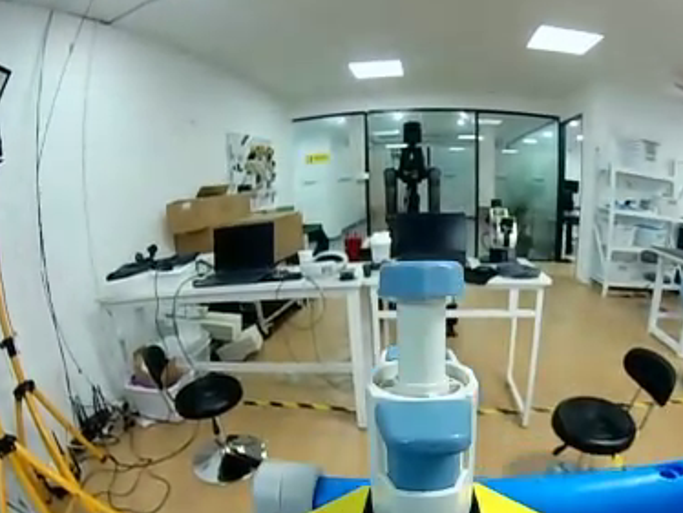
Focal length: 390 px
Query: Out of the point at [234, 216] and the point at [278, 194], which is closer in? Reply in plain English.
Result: Comparing how far the point at [234, 216] and the point at [278, 194] are from the camera, the nearer is the point at [234, 216].
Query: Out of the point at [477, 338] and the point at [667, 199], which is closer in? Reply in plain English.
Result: Comparing how far the point at [477, 338] and the point at [667, 199] are from the camera, the nearer is the point at [477, 338].
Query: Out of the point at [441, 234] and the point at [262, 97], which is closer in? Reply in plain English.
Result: Comparing how far the point at [441, 234] and the point at [262, 97] are from the camera, the nearer is the point at [441, 234].
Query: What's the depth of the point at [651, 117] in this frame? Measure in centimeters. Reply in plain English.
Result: The camera depth at the point at [651, 117] is 332 cm.
